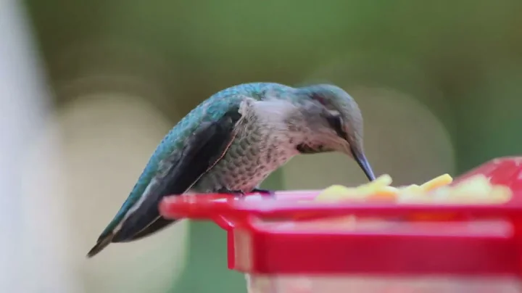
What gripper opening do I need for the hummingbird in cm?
~3 centimetres
